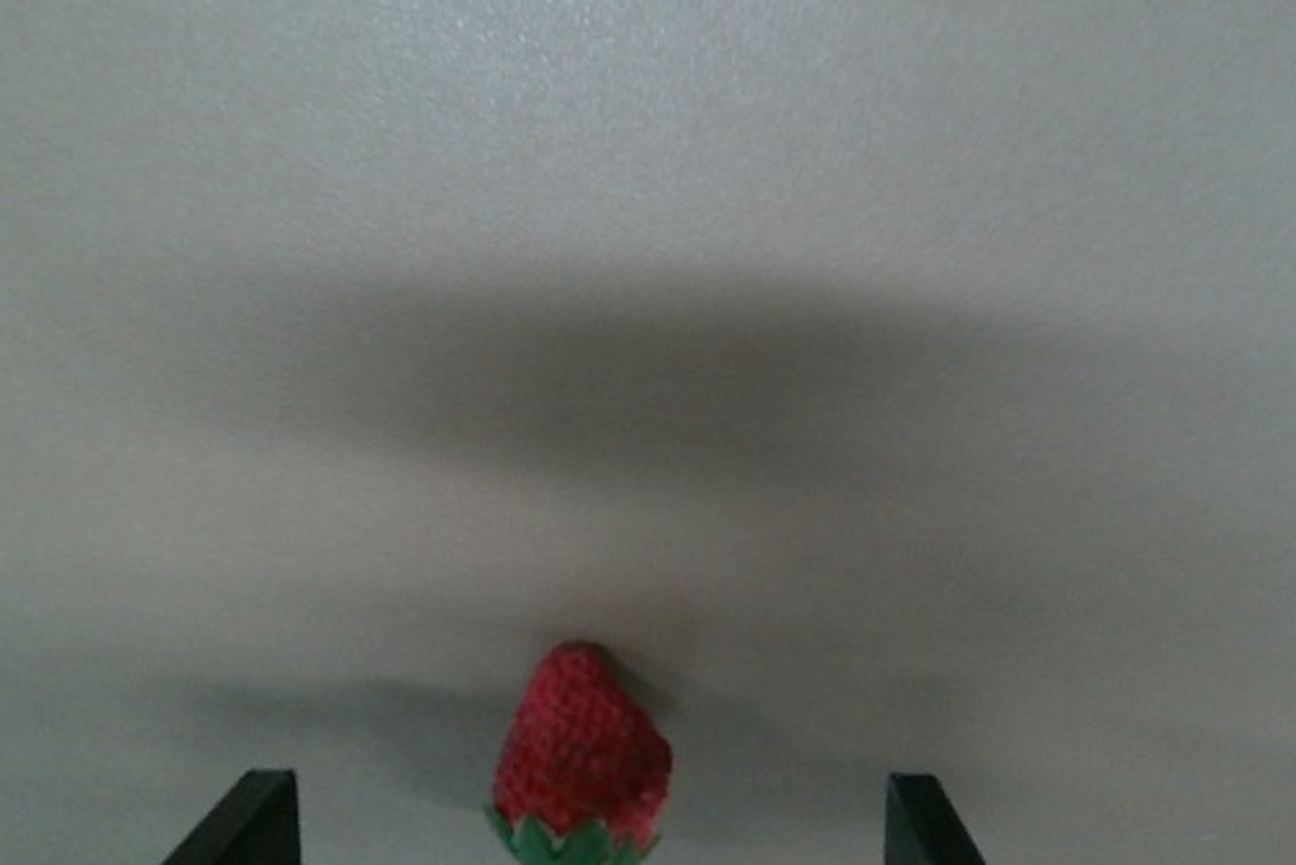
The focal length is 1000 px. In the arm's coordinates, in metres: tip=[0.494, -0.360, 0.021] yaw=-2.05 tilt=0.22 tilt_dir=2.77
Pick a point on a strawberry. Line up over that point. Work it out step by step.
Strawberry: pixel (583, 768)
Going straight down, the gripper lands at: (594, 793)
Offset right in the image ≈ -0.001 m
Offset up in the image ≈ 0.003 m
Image right, in the arm's axes = (cos(yaw), sin(yaw)) = (cos(-2.05), sin(-2.05)) = (-0.461, -0.887)
Image up, in the arm's axes = (-sin(yaw), cos(yaw)) = (0.887, -0.461)
Move = offset right · image right + offset up · image up = -0.001 · (-0.461, -0.887) + 0.003 · (0.887, -0.461) = (0.003, 0.000) m
New position = tip + move = (0.494, -0.360) + (0.003, 0.000) = (0.497, -0.360) m
Length of the move = √(0.003² + 0.000²) = 0.003 m
Lined up before moving (within 0.02 m)? 0.003 < 0.02, so yes
